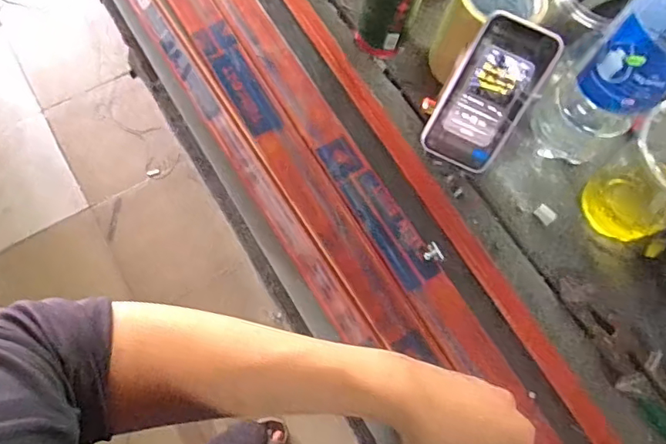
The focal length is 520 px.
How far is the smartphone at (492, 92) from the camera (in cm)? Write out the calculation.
Opposite edges: (532, 23), (443, 162)
True size parallel to the image plane: about 17.6 cm
Size in the image = sqrt((532 - 443)^2 + (162 - 23)^2) = 165 px
Distance = focal length * true size / size in the image = 520 * 17.6 / 165 = 55.5 cm
